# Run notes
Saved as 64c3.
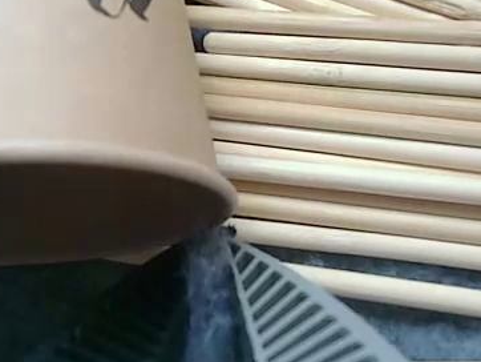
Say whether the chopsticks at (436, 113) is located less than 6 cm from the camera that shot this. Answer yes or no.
no
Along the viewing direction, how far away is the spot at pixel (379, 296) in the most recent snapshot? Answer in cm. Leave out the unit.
13.3
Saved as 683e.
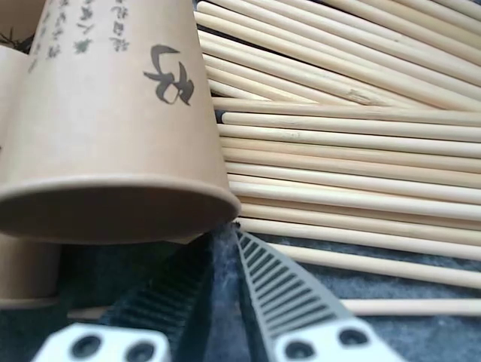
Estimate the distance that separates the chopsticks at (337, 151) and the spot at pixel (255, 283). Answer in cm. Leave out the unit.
6.7
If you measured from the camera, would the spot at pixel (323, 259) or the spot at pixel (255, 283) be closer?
spot at pixel (255, 283)
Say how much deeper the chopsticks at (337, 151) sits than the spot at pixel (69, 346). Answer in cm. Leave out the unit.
6.9
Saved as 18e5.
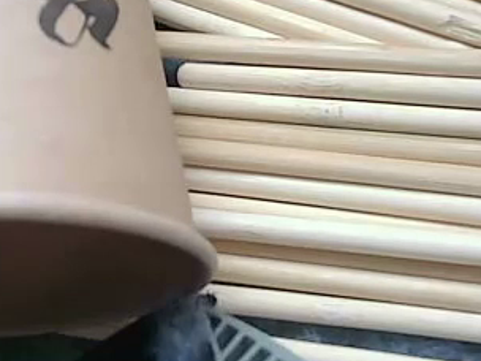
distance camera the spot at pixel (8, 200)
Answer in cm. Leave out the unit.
8.0
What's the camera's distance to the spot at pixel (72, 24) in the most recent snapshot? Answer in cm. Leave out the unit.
9.7
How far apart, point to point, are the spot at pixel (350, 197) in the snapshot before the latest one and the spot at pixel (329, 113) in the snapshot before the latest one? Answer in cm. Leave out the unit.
3.6
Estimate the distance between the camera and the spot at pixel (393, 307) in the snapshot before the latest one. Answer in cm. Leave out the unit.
12.3
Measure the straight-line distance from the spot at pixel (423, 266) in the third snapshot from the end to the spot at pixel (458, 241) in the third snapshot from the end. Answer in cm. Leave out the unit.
1.0
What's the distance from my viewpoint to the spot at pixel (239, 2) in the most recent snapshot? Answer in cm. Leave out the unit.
15.1
